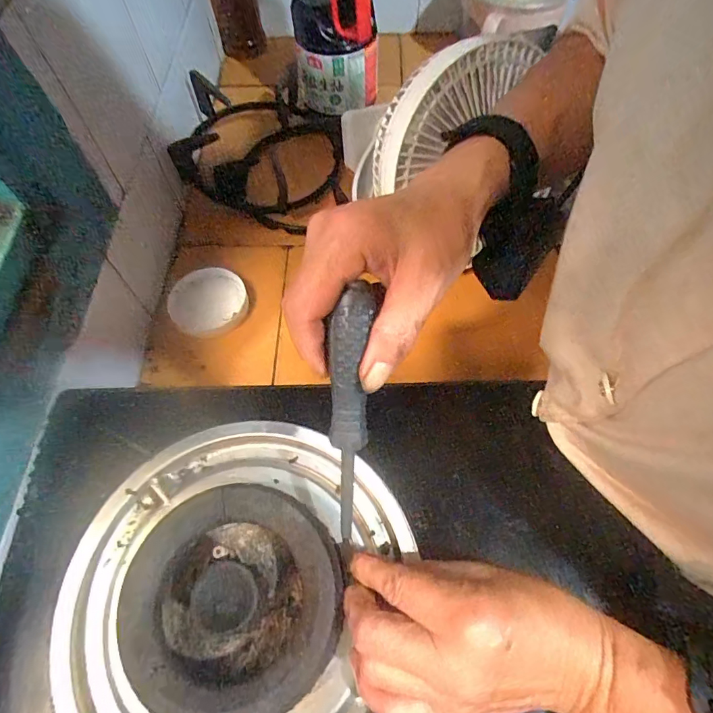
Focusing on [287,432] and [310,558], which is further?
[287,432]

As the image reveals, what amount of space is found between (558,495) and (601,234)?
16.9cm

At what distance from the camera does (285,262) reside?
51.3 cm

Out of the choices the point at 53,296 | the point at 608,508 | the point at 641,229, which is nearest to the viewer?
the point at 641,229

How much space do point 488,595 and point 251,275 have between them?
1.300 ft

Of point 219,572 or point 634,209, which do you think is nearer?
point 634,209

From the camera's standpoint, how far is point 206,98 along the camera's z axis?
56.4cm

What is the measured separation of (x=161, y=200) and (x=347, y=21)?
0.316 m

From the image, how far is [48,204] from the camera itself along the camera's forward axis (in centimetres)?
32.2

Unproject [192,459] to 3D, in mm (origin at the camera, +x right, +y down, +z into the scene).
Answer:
(-110, 69, 304)

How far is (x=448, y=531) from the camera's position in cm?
27.8

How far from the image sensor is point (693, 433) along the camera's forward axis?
0.626ft

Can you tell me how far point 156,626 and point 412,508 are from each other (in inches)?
6.05

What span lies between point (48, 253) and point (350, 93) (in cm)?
44.6

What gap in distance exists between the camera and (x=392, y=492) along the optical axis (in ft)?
0.947

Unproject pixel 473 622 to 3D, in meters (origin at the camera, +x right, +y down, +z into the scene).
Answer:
(0.051, 0.116, 0.198)

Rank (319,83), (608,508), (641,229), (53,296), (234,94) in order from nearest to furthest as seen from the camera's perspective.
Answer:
(641,229)
(608,508)
(53,296)
(319,83)
(234,94)

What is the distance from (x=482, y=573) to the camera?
230 mm

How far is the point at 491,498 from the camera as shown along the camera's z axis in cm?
28.9

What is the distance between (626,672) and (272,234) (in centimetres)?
48.8

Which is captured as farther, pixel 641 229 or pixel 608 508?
pixel 608 508

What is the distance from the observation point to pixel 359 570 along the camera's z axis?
0.808ft

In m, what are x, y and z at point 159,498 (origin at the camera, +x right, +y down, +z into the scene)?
(-0.129, 0.093, 0.296)
